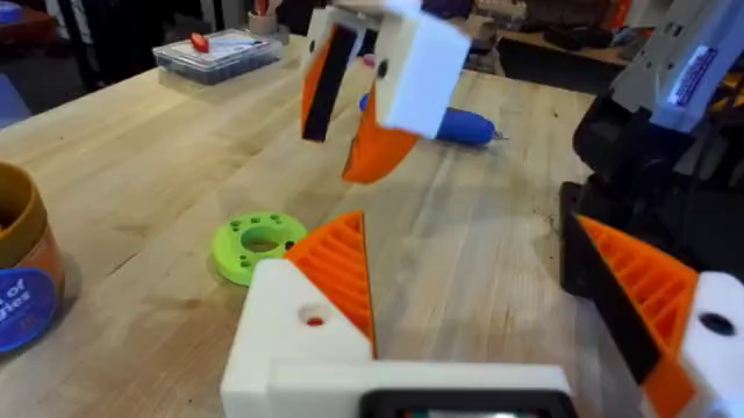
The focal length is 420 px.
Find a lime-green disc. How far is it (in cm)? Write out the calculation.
Pixel: (259, 233)
Edges: (217, 271), (282, 213)
Size in the image = sqrt((282 - 217)**2 + (271 - 213)**2) = 87 px
Actual size ~ 8.6 cm
Distance from the camera = focal length * actual size / size in the image = 420 * 8.6 / 87 = 41.5 cm
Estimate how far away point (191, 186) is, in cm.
48.3
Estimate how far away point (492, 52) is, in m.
1.507
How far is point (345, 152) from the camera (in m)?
0.575
